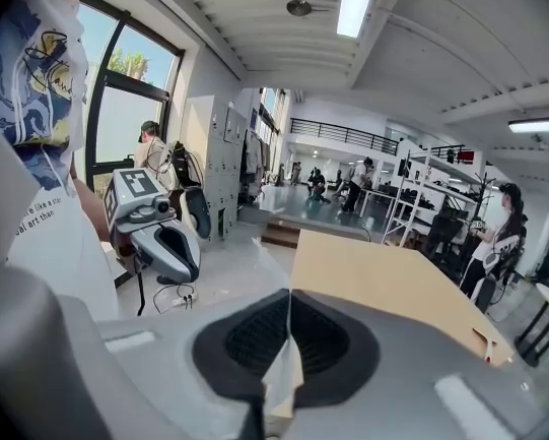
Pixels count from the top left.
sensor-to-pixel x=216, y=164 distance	1.72 m
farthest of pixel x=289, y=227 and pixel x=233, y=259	Pixel x=289, y=227
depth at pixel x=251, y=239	2.43 m
